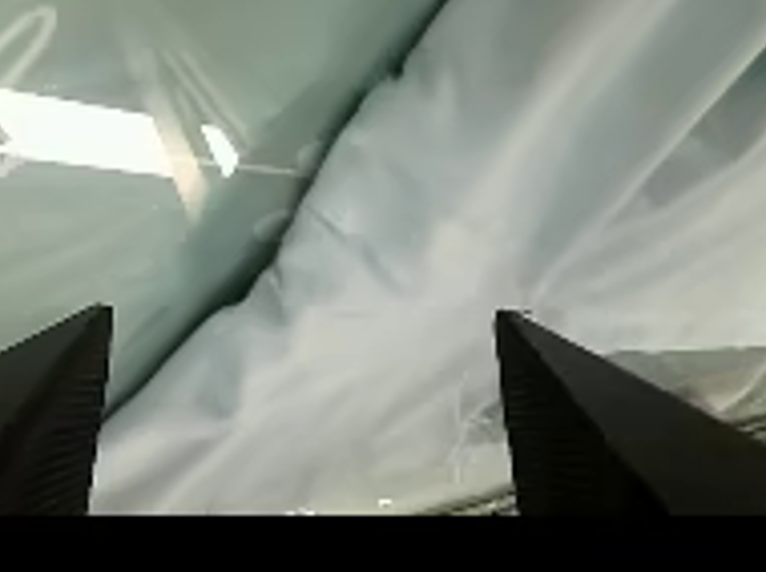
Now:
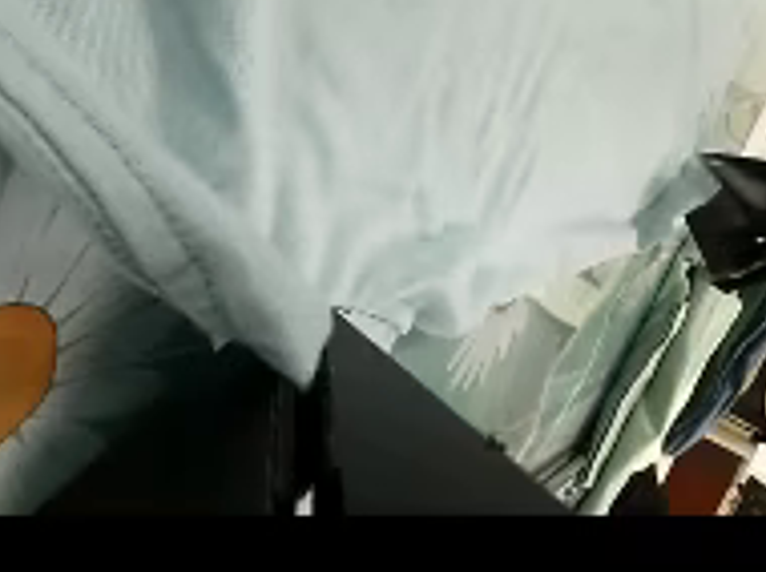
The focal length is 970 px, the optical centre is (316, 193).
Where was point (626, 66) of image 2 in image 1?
out of view
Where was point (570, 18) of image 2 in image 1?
out of view
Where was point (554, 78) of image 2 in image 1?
out of view
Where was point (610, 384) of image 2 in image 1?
out of view
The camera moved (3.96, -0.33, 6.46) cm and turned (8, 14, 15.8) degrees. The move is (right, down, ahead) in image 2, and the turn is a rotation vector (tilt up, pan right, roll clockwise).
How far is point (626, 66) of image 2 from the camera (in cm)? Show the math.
In image 1: out of view, so can't triangulate
Depth by eye: about 44.3 cm
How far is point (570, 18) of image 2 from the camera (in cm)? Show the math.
In image 1: out of view, so can't triangulate
Depth by eye: about 36.2 cm
